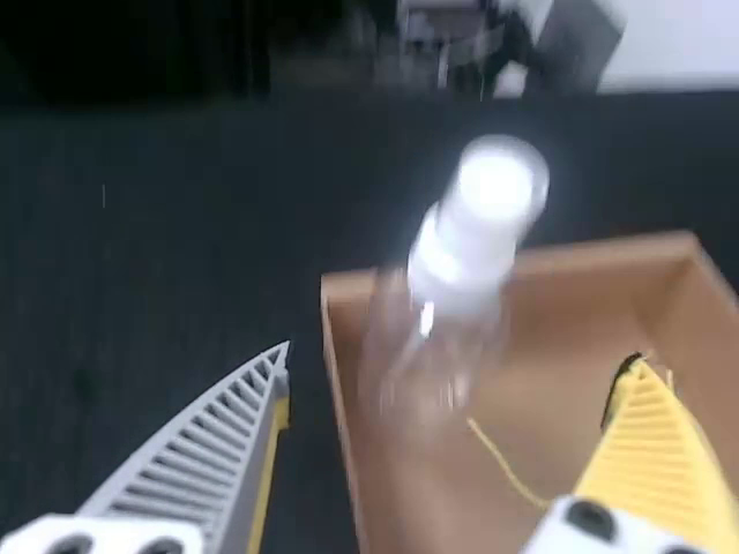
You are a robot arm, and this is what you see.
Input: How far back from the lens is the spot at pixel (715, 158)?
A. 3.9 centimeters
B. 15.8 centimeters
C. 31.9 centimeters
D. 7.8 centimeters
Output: C
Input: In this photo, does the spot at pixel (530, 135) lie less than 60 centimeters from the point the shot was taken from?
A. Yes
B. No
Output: A
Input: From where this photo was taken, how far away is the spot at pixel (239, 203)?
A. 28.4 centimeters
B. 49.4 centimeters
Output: A
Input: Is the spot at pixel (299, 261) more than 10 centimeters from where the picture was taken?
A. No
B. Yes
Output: B
